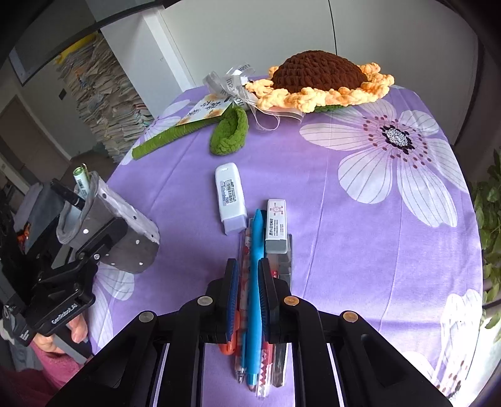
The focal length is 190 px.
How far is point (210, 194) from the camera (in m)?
0.211
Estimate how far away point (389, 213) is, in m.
0.146
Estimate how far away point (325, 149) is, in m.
0.203
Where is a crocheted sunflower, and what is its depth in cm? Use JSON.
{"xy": [319, 81], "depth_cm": 17.6}
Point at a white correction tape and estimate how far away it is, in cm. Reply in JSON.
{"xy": [230, 197], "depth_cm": 18.0}
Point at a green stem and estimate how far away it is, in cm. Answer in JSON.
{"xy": [169, 137], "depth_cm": 28.2}
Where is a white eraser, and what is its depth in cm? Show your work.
Pixel: (276, 225)
Edges: (265, 226), (286, 226)
Span in the image = 286 - 265 = 21 px
Real span ~ 1.6 cm
Depth = focal length * real span / span in the image = 190 * 1.6 / 21 = 14.5 cm
